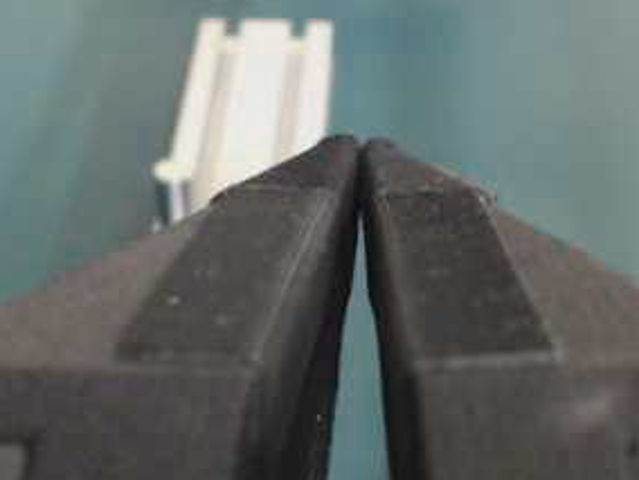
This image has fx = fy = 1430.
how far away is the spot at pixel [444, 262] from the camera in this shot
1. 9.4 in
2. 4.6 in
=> 2
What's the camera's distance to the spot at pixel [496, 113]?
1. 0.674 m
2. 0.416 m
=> 1
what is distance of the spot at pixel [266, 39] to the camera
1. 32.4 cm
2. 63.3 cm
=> 2
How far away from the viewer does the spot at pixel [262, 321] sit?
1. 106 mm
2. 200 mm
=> 1
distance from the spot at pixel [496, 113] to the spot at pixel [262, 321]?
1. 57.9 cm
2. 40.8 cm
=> 1
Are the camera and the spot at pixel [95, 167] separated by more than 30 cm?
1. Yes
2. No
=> 1
